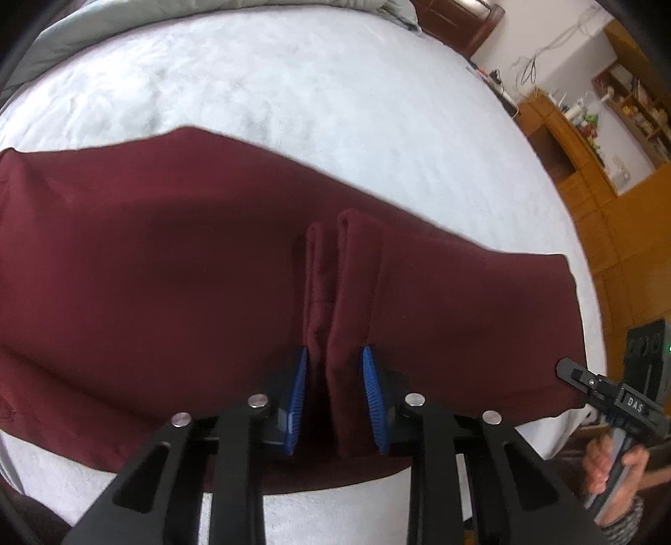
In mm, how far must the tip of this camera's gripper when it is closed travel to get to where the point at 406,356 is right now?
43

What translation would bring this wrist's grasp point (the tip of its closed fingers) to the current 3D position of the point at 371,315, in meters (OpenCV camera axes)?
(0.020, -0.019, 0.006)

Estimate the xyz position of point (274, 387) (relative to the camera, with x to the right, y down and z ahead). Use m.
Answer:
(-0.021, 0.036, 0.083)

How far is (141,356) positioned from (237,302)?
0.191ft

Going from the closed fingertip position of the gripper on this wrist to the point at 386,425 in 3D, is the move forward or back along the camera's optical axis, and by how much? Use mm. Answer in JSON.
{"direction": "back", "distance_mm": 61}

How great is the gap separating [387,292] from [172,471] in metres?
0.132

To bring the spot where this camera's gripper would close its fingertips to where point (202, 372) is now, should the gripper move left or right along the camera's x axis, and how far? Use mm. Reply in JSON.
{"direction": "left", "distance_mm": 62}

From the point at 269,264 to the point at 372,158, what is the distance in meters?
0.175

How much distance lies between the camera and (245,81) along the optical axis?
0.749 feet

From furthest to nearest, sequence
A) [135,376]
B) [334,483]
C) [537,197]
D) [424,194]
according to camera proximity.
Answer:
[537,197], [424,194], [334,483], [135,376]

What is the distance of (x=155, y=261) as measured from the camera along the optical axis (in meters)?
0.107

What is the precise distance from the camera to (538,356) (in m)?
0.160

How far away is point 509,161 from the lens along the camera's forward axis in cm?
42.7

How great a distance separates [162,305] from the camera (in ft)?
0.348

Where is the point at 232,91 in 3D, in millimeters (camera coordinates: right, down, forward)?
(-113, -215, 211)

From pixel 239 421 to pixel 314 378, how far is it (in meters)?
0.063

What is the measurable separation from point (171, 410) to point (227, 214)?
0.105m

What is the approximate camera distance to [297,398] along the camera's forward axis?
83mm

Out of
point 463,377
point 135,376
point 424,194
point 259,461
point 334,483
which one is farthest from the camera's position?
point 424,194

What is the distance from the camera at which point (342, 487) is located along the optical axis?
0.124 m

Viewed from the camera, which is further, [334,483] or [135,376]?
[334,483]

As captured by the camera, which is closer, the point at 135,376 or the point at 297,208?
the point at 135,376

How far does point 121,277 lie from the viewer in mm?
99

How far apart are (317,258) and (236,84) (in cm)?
25.6

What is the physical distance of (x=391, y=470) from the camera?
4.99 inches

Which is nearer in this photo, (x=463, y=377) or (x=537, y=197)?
(x=463, y=377)

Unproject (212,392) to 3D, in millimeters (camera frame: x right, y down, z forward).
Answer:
(-58, 51, 106)
